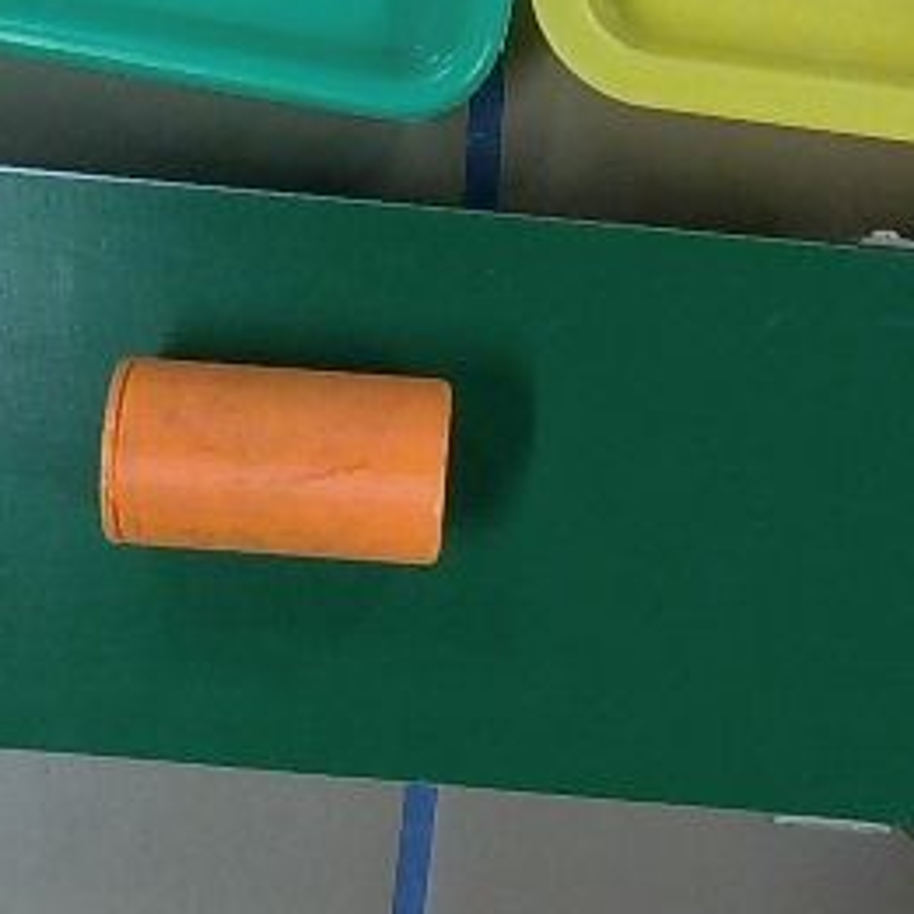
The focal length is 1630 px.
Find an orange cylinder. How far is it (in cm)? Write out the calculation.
Location: (222, 457)
Endpoints: (102, 448), (441, 473)
Size in the image = √((441 − 102)² + (473 − 448)²) = 340 px
Actual size ≈ 8.1 cm
Distance = focal length × actual size / size in the image = 1630 × 8.1 / 340 = 38.8 cm
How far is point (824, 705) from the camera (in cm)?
42.9
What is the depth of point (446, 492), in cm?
42.3
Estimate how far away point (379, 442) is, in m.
0.389
